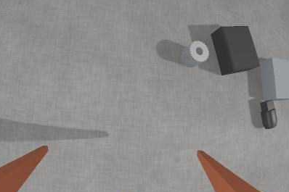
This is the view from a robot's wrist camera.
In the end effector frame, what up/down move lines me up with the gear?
2.7 inches up

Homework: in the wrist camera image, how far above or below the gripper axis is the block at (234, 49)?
3.0 inches up

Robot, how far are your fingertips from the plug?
About 6.8 inches

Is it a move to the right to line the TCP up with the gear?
Yes

